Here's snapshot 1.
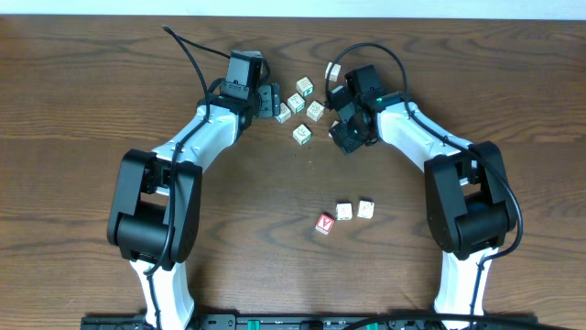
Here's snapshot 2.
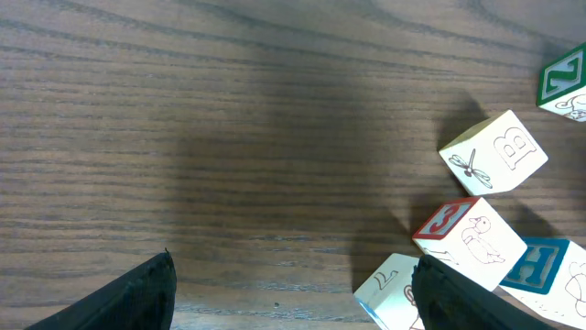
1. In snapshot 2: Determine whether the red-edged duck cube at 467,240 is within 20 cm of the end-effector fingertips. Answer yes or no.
Yes.
